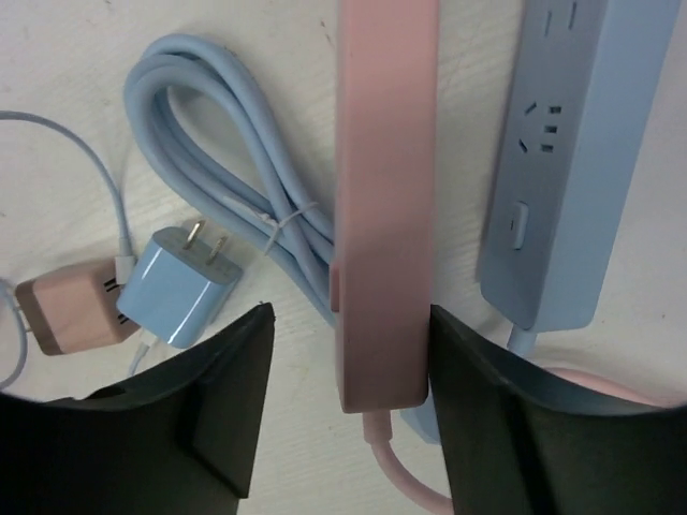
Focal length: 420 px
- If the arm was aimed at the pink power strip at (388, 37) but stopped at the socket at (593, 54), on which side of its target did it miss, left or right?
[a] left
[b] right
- [b] right
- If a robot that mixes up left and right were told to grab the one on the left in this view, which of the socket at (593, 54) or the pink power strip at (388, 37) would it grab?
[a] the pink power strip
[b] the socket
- [b] the socket
